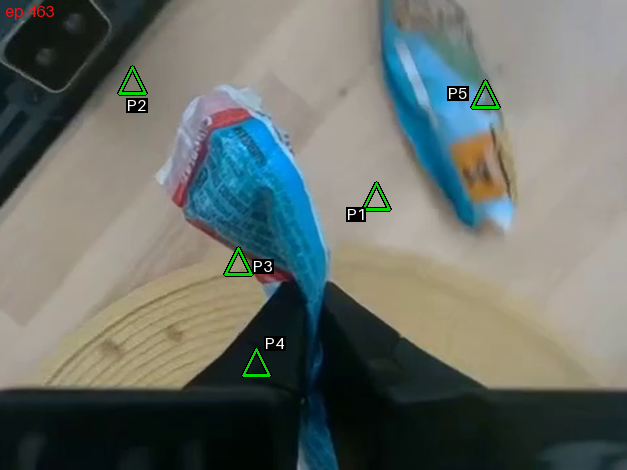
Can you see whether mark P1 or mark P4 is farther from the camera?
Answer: Mark P1 sits farther back.
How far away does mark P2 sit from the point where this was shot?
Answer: Mark P2 sits about 0.196 m away.
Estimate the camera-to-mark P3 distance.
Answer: Estimated at 0.201 m.
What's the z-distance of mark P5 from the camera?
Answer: Estimated at 0.181 m.
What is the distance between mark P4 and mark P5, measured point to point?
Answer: It comes to 0.162 m.
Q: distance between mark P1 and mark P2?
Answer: 0.131 m
